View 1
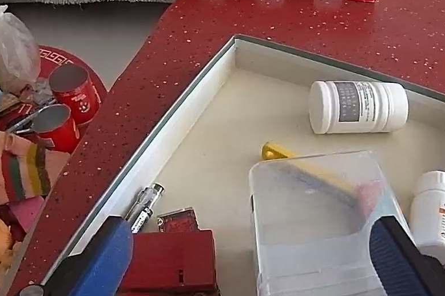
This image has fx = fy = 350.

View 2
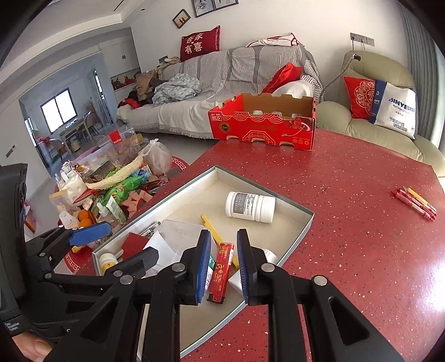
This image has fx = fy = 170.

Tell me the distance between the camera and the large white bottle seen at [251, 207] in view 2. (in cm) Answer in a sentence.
The z-distance from the camera to the large white bottle seen at [251, 207] in view 2 is 23.4 centimetres.
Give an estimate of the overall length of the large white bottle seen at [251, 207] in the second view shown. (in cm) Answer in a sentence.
The object referred to as the large white bottle seen at [251, 207] in the second view shown is roughly 7.1 centimetres long.
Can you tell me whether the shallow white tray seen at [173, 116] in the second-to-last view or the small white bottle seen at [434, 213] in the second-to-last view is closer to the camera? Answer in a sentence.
Looking at the shallow white tray seen at [173, 116] in the second-to-last view and the small white bottle seen at [434, 213] in the second-to-last view, the camera sits closer to the small white bottle.
